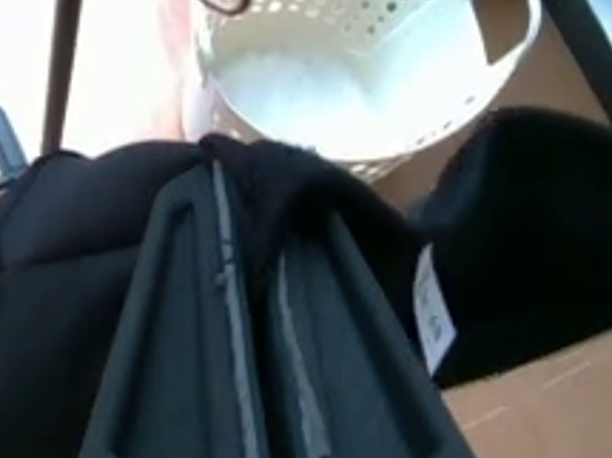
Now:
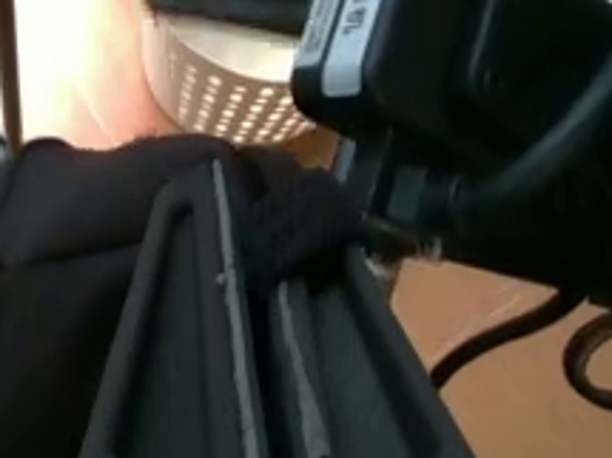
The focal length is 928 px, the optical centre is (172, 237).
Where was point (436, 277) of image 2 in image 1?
hidden
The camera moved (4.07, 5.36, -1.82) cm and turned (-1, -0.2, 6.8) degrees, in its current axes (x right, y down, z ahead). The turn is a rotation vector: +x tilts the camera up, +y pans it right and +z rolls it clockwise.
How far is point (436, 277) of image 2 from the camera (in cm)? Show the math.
Same point in image 1: hidden, so can't triangulate
Depth by eye ≈ 148.7 cm
